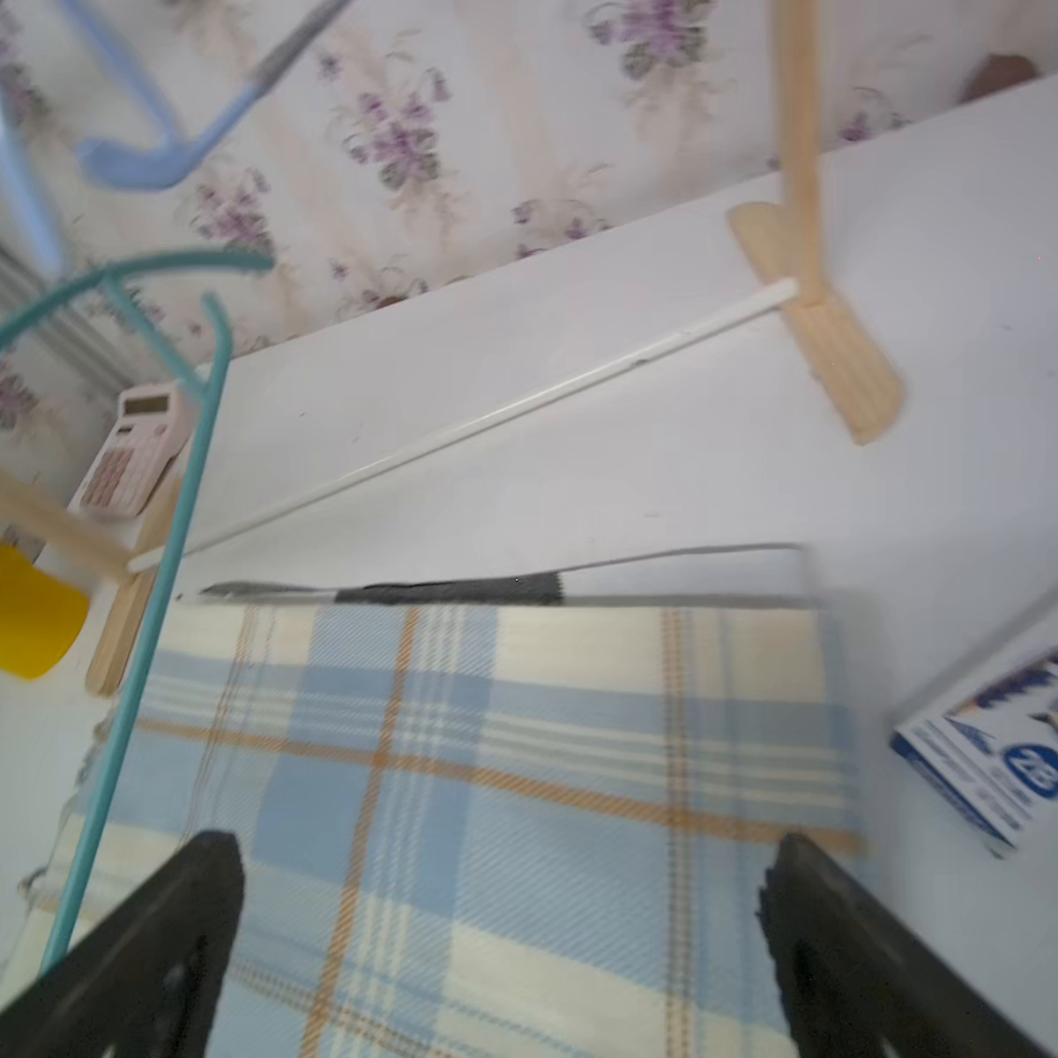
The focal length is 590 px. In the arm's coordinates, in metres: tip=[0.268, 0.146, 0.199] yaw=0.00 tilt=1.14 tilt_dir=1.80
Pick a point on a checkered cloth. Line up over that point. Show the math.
Checkered cloth: pixel (509, 795)
Where the gripper would land: (690, 934)
Gap right in the picture ~ -0.071 m
Gap up in the picture ~ 0.051 m
Picture right, in the arm's axes = (cos(yaw), sin(yaw)) = (cos(0.00), sin(0.00)) = (1.000, 0.000)
Picture up, in the arm's axes = (-sin(yaw), cos(yaw)) = (0.000, 1.000)
Move = gap right * picture right + gap up * picture up = -0.071 * (1.000, 0.000) + 0.051 * (0.000, 1.000) = (-0.071, 0.051) m
New position = tip + move = (0.268, 0.146) + (-0.071, 0.051) = (0.197, 0.197) m
Length of the move = sqrt((-0.071)**2 + 0.051**2) = 0.087 m
Lined up to begin with (within 0.02 m)? 0.087 >= 0.02, so no
